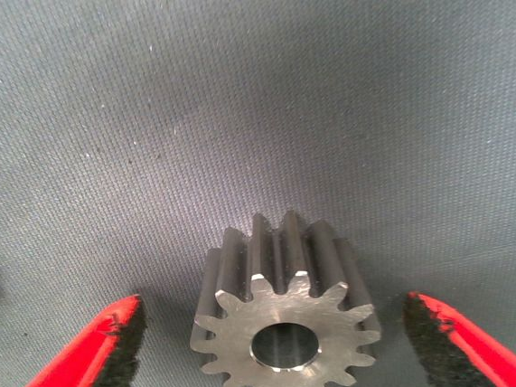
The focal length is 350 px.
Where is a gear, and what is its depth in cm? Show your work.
Location: (257, 341)
Edge pixels: (202, 290), (378, 328)
Size in pixels = sqrt((378 - 202)^2 + (328 - 290)^2) = 180 px
Actual size ≈ 4.1 cm
Depth = focal length * actual size / size in pixels = 350 * 4.1 / 180 = 8.0 cm
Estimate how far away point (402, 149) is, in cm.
7.7
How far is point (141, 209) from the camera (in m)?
0.086
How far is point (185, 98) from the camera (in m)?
0.072
